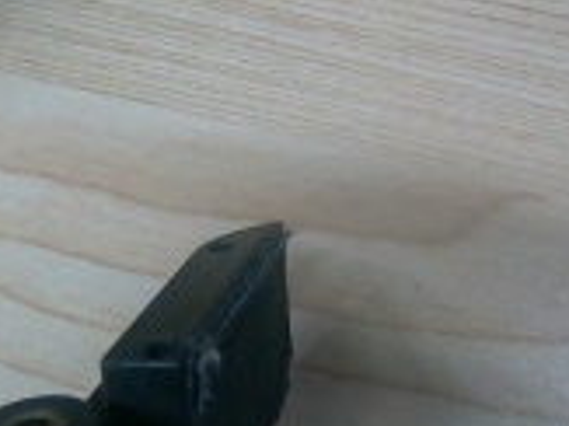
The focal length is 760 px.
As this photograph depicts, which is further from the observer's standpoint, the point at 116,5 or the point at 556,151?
the point at 116,5

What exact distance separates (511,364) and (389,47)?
0.07m

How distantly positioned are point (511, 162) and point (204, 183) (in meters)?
0.05

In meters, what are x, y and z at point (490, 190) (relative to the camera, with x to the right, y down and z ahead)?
(0.034, -0.004, 0.121)

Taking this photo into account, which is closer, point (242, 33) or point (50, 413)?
point (50, 413)

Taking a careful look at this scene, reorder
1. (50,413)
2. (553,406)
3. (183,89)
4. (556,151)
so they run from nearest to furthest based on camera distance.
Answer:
(50,413), (553,406), (556,151), (183,89)

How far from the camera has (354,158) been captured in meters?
0.13

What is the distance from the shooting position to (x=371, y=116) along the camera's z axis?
13.3cm

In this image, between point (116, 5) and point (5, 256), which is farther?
point (116, 5)

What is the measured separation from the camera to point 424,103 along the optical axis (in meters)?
0.13

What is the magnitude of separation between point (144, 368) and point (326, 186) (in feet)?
0.21

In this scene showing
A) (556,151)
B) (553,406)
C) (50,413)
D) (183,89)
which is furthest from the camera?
(183,89)

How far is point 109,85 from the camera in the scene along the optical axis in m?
0.15

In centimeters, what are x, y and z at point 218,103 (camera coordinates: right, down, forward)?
(-1.1, -1.9, 14.0)

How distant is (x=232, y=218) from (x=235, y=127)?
0.061 feet

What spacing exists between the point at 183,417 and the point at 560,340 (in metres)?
0.06

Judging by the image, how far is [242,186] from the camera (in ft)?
0.42

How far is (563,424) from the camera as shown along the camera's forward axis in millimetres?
98

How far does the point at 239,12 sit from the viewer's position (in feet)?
0.50

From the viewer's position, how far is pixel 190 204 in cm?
12.9

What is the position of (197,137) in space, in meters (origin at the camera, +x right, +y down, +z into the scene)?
(-0.014, -0.013, 0.136)

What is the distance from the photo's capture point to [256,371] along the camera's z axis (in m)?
0.08

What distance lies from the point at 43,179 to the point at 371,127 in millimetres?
56
